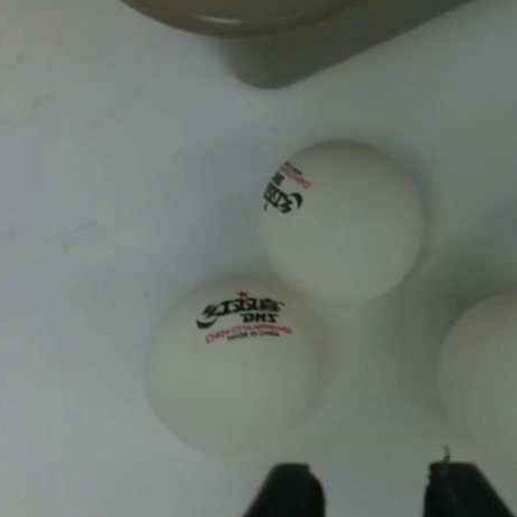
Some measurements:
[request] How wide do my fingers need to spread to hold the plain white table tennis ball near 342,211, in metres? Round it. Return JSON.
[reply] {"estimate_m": 0.04}
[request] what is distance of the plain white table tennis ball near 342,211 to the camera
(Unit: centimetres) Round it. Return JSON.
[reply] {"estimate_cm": 23}
